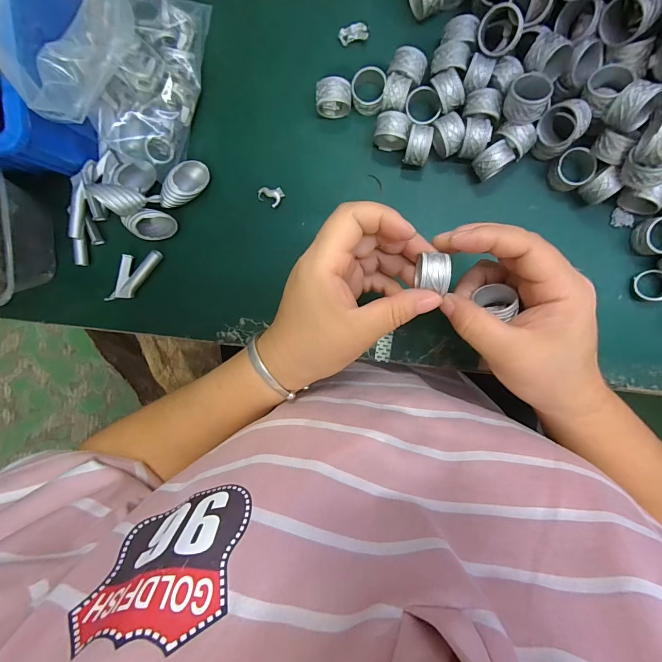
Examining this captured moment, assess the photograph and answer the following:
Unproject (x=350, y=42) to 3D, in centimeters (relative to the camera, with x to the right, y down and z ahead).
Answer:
(1.5, -22.9, 27.3)

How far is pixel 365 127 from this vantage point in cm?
28.1

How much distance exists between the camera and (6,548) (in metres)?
0.147

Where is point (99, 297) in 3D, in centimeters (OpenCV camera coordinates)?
(-21.4, -3.1, 31.8)

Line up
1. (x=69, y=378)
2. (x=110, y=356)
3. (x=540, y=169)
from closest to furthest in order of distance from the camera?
(x=540, y=169), (x=110, y=356), (x=69, y=378)

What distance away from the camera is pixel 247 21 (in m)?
0.282

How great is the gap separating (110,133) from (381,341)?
267 mm

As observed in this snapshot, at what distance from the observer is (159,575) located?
12.4 centimetres

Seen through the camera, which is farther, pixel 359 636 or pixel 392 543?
pixel 392 543

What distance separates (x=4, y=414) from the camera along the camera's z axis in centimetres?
123.2

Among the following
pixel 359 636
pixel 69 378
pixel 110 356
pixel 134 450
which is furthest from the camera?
pixel 69 378

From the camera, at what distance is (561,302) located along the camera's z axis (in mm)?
188

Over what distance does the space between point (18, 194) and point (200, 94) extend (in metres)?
0.172

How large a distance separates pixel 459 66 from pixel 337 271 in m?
0.189

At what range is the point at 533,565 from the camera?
0.154 metres

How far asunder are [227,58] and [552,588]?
40.5 centimetres

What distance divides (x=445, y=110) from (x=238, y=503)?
0.293 metres

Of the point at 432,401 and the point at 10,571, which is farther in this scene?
the point at 432,401

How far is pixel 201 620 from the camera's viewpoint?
0.377 ft

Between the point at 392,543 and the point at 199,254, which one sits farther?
the point at 199,254

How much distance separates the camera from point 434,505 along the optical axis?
18.1cm

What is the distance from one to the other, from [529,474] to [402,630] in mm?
110

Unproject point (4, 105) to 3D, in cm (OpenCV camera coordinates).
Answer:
(-21.1, -14.6, 22.2)
